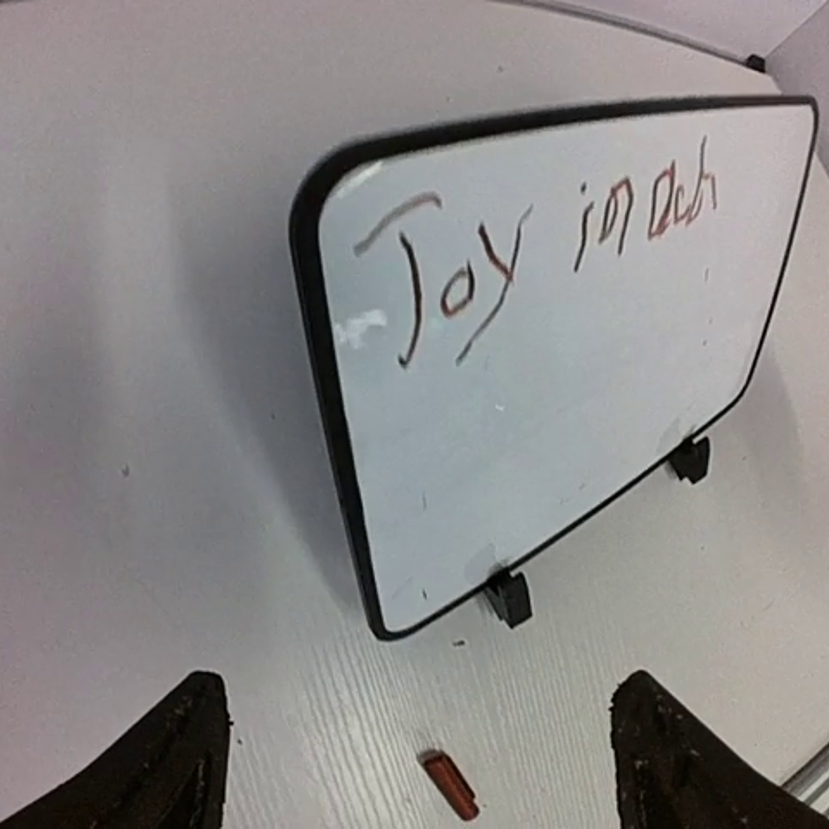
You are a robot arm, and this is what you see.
Operator: what's the forward distance to the whiteboard @ (537,292) from the fingertips along the gripper's axis
Robot: 115 millimeters
Operator: How much higher or lower than the tool line is the whiteboard @ (537,292), as seen by the wrist camera?
Robot: up 41 millimeters
Operator: Looking at the image, is the whiteboard @ (537,292) situated on the gripper's left or right?
Robot: right
